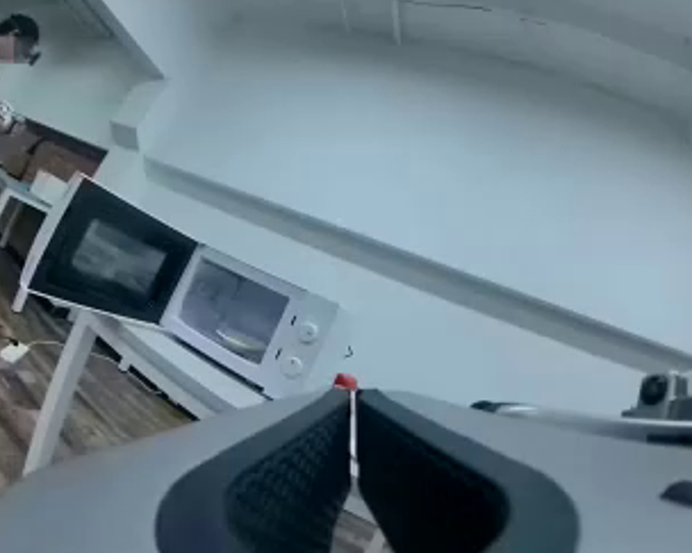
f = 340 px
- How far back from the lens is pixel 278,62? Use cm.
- Approx. 250.2 centimetres
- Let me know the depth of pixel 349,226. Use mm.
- Approx. 2047 millimetres
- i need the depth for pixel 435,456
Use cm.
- Approx. 7.7 centimetres
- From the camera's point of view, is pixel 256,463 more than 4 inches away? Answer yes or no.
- No
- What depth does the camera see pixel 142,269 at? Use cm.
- Approx. 73.9 centimetres
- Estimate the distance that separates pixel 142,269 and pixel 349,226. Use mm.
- Approx. 1430 millimetres
